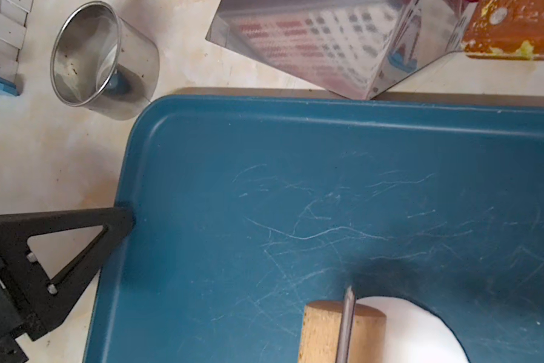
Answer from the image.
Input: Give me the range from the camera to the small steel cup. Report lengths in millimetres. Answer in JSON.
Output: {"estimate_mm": 283}
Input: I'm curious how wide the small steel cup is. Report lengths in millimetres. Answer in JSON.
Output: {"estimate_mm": 76}
